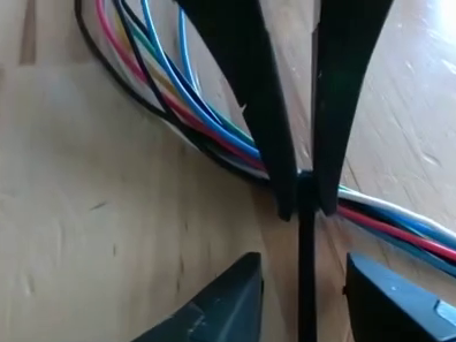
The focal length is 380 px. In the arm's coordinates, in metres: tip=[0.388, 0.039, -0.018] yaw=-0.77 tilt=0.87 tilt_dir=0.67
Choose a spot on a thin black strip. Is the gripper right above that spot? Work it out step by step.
Thin black strip: pixel (305, 301)
Spot straight below the gripper: (304, 277)
Gap right in the picture ≈ 0.001 m
Gap up in the picture ≈ -0.006 m
Picture right, in the arm's axes = (cos(yaw), sin(yaw)) = (cos(-0.77), sin(-0.77)) = (0.718, -0.696)
Picture up, in the arm's axes = (-sin(yaw), cos(yaw)) = (0.696, 0.718)
Move = gap right * picture right + gap up * picture up = 0.001 * (0.718, -0.696) + (-0.006) * (0.696, 0.718) = (-0.003, -0.005) m
New position = tip + move = (0.388, 0.039) + (-0.003, -0.005) = (0.385, 0.034) m
Distance to move = sqrt((-0.003)^2 + (-0.005)^2) = 0.006 m
Lined up (within 0.02 m)? 0.006 < 0.02, so yes
